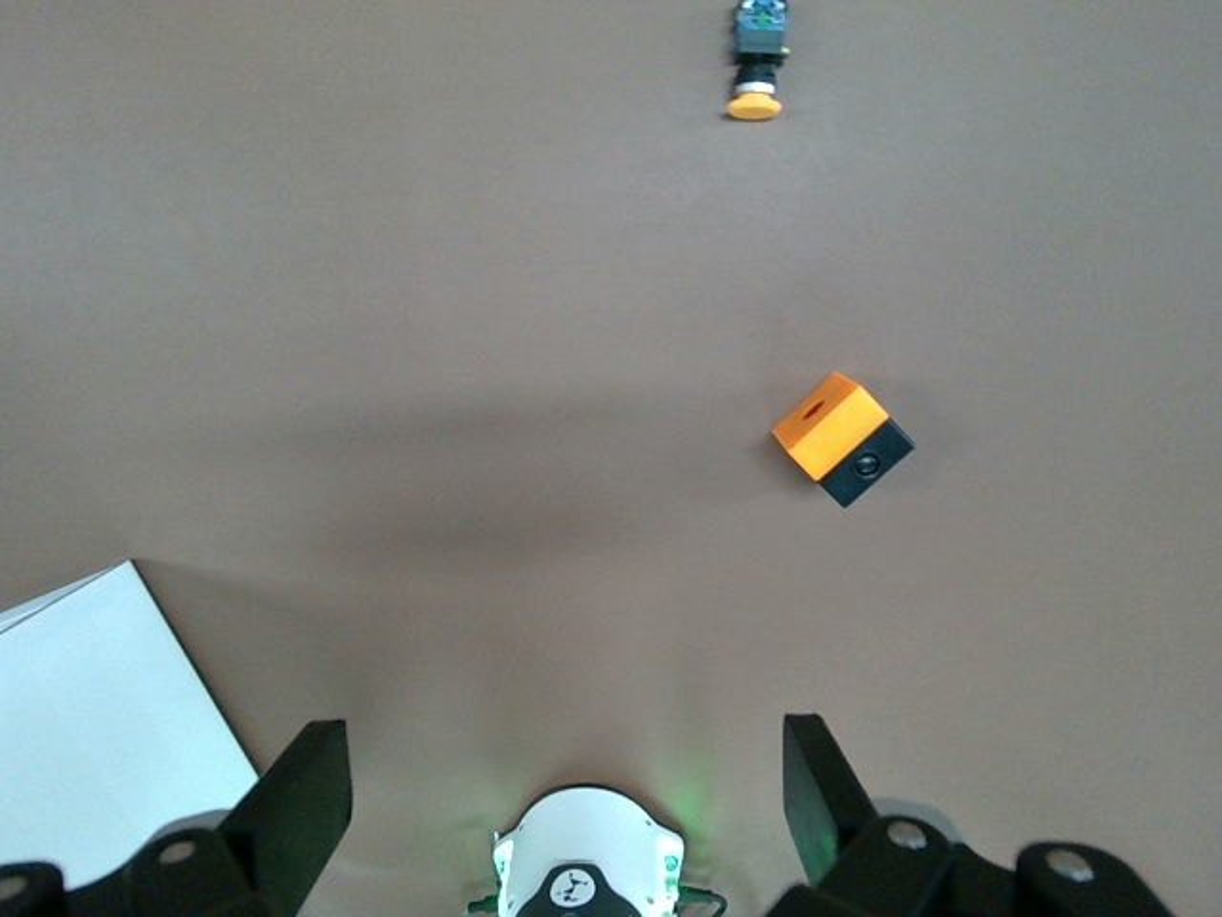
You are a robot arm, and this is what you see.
How wide is the orange cube where the fingers would close on it, in cm?
Answer:
About 7 centimeters.
Distance of the button from the lens, in cm?
Answer:
About 53 centimeters.
